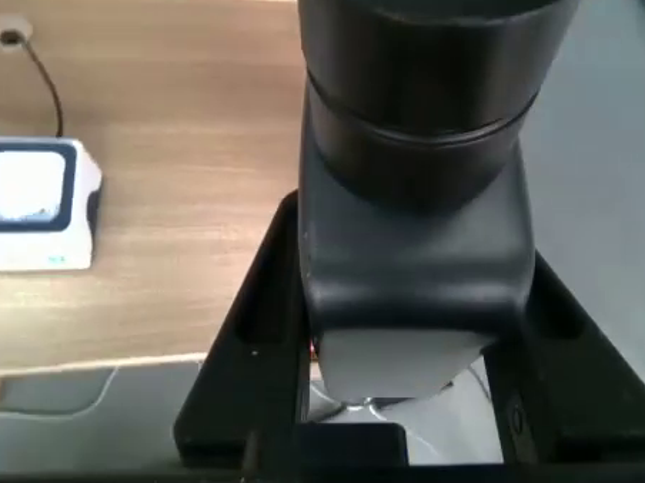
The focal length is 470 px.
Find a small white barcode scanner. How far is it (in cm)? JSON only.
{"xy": [30, 204], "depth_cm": 43.3}
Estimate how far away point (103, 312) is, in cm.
45.9
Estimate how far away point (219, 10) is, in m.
0.616
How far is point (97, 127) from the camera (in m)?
0.532
